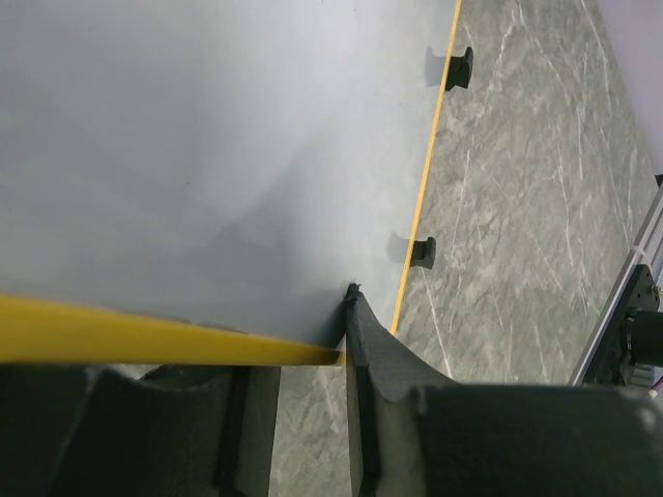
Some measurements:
**Tell me the distance from the camera to point (192, 171).**
about 0.078 m

**Can the camera see the board right now? (yes/no)**
yes

**Do you think point (443, 195) or point (235, 159) is closer to the camera?**
point (235, 159)

